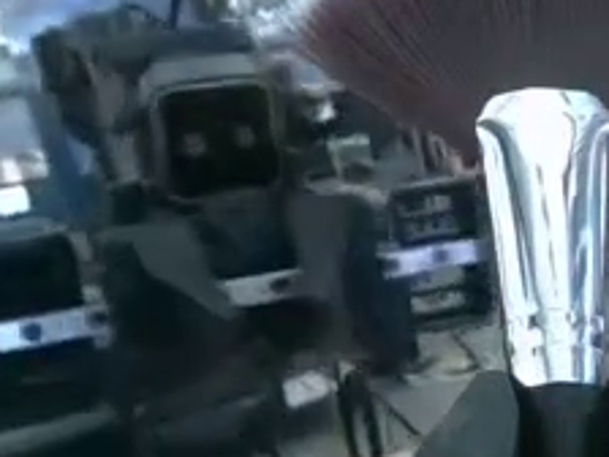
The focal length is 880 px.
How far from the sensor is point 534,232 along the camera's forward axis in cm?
10.8

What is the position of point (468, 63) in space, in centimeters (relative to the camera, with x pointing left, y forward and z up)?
(-2.4, 12.4, 2.3)

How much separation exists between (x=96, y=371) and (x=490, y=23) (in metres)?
0.237

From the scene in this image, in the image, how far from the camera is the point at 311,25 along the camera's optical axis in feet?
0.428

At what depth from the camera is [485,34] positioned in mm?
124

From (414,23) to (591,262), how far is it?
0.043 metres

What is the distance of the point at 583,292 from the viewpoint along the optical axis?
0.105 meters

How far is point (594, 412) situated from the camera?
97 mm

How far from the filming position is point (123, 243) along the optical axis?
0.297 m

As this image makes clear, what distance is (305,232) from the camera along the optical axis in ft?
1.072

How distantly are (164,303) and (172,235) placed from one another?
0.024 metres

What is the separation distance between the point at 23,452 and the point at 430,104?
3.050 ft

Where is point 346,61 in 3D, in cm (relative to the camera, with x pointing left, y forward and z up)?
(-0.7, 12.9, 2.4)

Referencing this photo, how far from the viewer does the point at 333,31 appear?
0.129m

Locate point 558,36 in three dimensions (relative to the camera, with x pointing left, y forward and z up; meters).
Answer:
(-0.036, 0.122, 0.027)

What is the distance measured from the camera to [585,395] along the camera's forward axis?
98 millimetres
